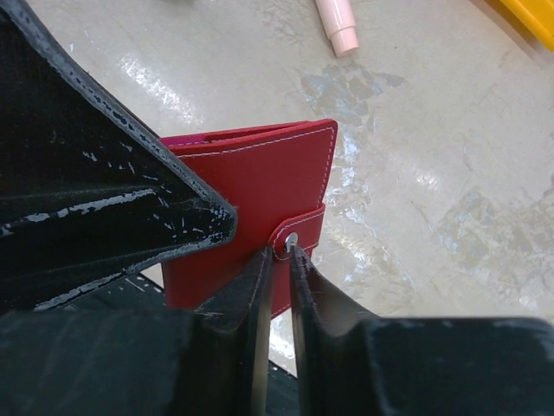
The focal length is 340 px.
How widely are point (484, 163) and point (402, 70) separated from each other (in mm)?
144

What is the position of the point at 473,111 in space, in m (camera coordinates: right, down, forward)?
(0.220, -0.118, 0.390)

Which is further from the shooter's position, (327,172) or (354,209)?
(354,209)

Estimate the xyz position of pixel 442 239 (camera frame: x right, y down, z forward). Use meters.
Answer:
(0.184, 0.030, 0.393)

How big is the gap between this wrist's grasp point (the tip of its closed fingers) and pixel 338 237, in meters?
0.235

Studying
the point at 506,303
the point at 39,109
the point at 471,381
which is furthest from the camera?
the point at 506,303

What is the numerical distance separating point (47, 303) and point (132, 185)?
0.034 m

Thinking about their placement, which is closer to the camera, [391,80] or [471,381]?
[471,381]

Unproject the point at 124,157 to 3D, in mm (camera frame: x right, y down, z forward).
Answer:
(-41, -14, 86)

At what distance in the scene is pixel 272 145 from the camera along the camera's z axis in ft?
0.398

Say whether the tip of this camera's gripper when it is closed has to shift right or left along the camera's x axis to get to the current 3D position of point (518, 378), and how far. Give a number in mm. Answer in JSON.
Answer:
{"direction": "right", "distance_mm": 22}

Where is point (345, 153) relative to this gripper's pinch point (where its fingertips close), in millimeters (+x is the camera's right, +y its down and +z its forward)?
(69, -83, 222)

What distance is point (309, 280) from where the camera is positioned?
10.2 cm

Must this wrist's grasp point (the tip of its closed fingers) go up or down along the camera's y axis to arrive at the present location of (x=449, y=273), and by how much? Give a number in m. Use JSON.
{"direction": "down", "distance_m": 0.052}

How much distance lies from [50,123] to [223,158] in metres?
0.049

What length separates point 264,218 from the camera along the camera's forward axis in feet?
0.442

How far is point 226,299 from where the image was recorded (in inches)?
3.46

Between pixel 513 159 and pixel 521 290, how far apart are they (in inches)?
6.30

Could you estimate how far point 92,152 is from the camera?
0.081 m

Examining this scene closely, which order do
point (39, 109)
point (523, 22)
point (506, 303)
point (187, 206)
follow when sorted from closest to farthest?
point (39, 109) < point (187, 206) < point (523, 22) < point (506, 303)

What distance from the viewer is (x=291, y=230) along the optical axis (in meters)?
0.144

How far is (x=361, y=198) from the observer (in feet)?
1.236

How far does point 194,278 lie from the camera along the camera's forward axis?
5.08 inches

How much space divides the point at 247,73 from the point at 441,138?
0.228 metres

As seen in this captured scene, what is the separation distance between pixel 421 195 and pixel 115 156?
0.361 metres

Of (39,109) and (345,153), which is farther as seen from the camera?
(345,153)

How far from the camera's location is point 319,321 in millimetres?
70
